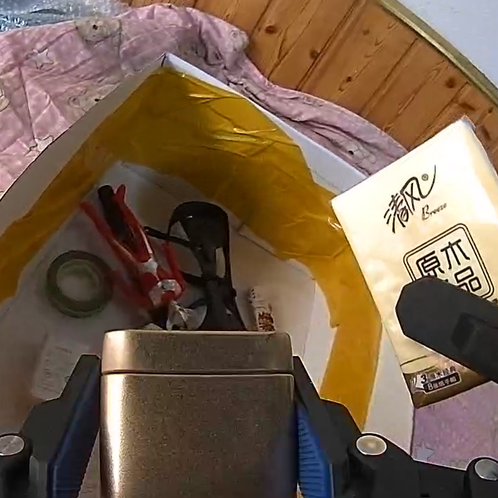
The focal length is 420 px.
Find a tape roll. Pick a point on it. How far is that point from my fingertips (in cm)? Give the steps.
Where the fingertips would meet: pixel (188, 365), depth ≈ 13.1 cm
Tape roll: pixel (78, 276), depth ≈ 28.1 cm
Forward = object depth - fingertip depth = 28.1 - 13.1 = 15.0 cm
Right of the fingertips ≈ -7.6 cm
Down from the fingertips ≈ -2.1 cm
Distance = √(forward² + right² + down²) = √(15.0² + (-7.6)² + (-2.1)²) = 16.9 cm
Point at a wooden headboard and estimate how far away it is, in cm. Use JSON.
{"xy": [326, 32], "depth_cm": 46.5}
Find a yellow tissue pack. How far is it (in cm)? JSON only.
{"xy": [438, 212], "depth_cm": 10.3}
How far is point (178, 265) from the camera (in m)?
0.327
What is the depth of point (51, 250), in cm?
27.5
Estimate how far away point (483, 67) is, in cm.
40.6
